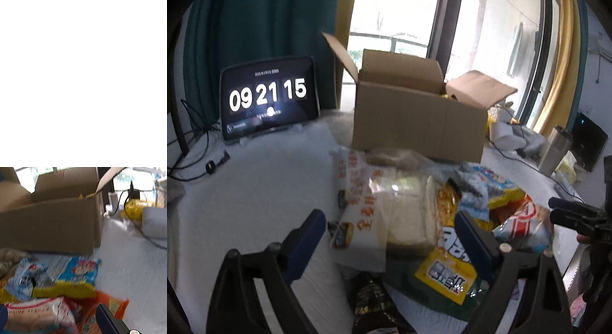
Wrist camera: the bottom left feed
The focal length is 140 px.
Q1. How far away does the spot at pixel x=24, y=310 sit from the point where this was shot (cm)?
A1. roughly 12.0 cm

Q2. Depth to the spot at pixel x=44, y=269, please. Measure in cm.
A2. roughly 22.2 cm

Q3. What's the depth to the orange packet at pixel x=93, y=329 (cm)?
A3. roughly 14.4 cm

Q4. Work out how far the spot at pixel x=54, y=205 is from the camera's viewpoint. Measure in cm.
A4. roughly 27.6 cm

